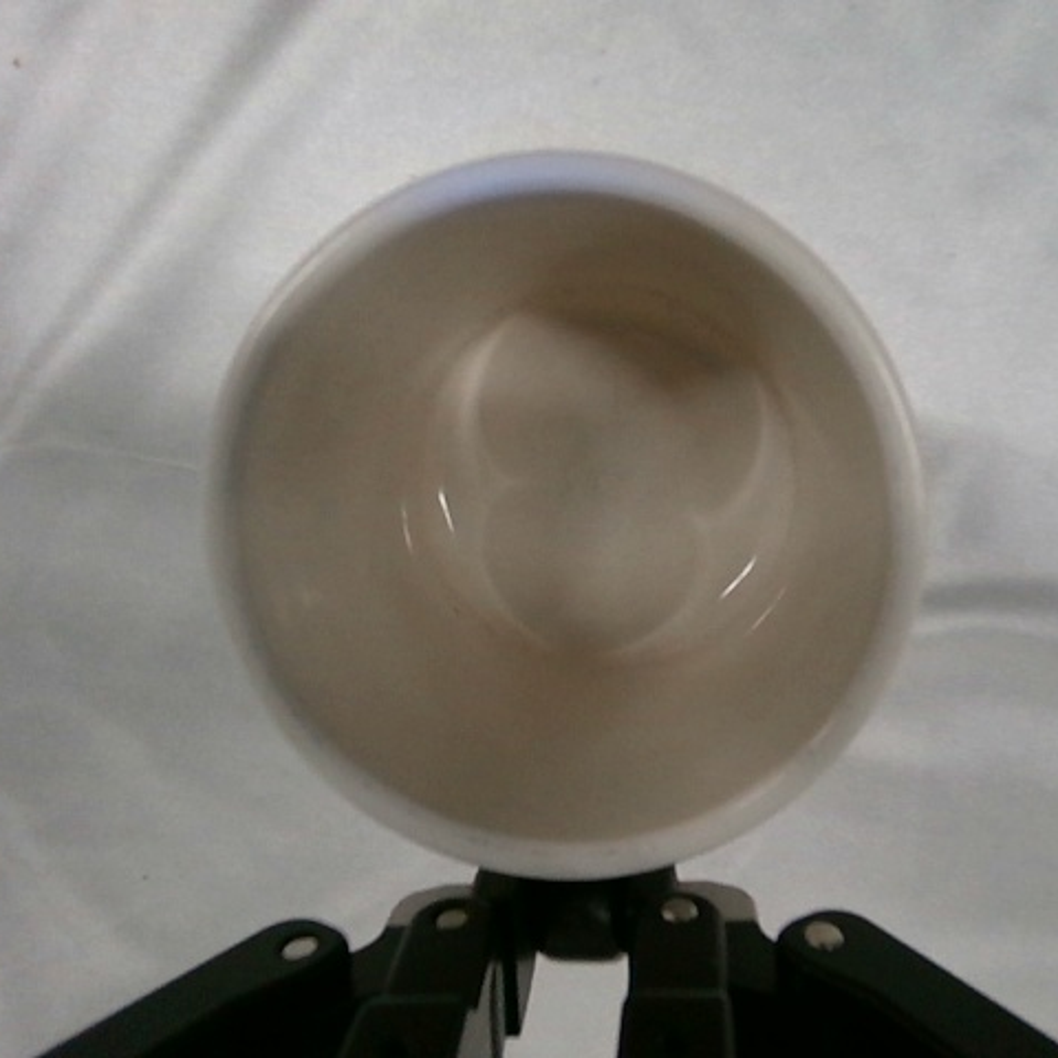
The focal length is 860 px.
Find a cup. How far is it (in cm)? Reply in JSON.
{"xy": [565, 479], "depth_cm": 18.2}
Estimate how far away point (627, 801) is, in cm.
13.1
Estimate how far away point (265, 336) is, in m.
0.11
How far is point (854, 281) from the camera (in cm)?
25.2
